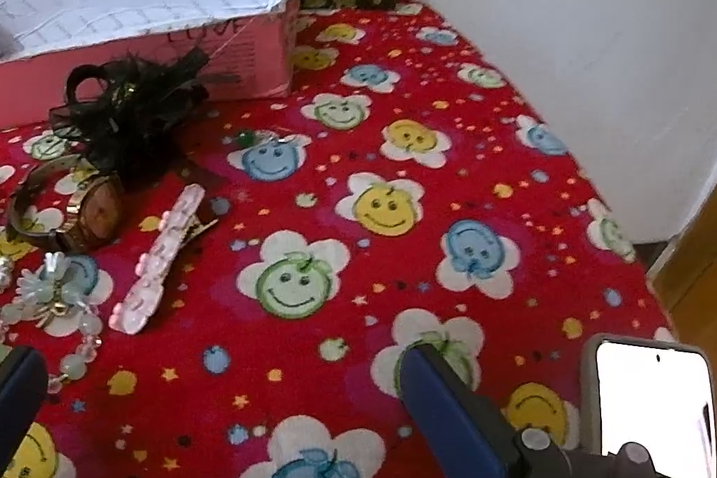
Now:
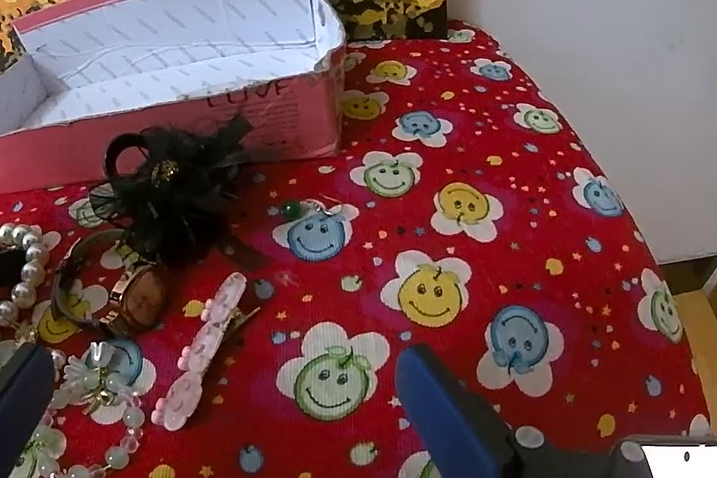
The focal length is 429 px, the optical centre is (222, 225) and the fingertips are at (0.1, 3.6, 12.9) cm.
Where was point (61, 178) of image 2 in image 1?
[15, 119]
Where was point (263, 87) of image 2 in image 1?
[222, 25]
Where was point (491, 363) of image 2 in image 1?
[450, 268]
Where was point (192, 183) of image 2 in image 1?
[153, 101]
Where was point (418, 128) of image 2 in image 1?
[366, 77]
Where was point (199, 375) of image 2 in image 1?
[158, 276]
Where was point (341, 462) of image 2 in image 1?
[311, 358]
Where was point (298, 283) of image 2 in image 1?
[254, 200]
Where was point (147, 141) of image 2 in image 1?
[107, 72]
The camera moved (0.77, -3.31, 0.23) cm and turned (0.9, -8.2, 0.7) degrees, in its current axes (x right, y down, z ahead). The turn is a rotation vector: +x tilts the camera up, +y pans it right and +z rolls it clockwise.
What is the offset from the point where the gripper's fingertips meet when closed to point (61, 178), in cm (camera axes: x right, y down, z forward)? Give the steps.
Match in image 1: (15, 119)
Lens distortion: too large to triangulate
Depth ≈ 26.4 cm
Right of the camera ≈ -10.5 cm
Down from the camera ≈ -3.1 cm
From the fingertips = (right, down, depth) - fingertips = (-10.5, -3.1, 26.4) - (0.1, 3.6, 12.9) = (-10.6, -6.7, 13.5) cm
Between the fingers? no
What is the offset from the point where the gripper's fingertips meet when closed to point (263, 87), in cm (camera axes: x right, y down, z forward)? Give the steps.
Match in image 1: (222, 25)
Lens distortion: too large to triangulate
Depth ≈ 20.3 cm
Right of the camera ≈ 2.0 cm
Down from the camera ≈ -6.8 cm
From the fingertips = (right, down, depth) - fingertips = (2.0, -6.8, 20.3) - (0.1, 3.6, 12.9) = (1.9, -10.4, 7.4) cm
Between the fingers? no
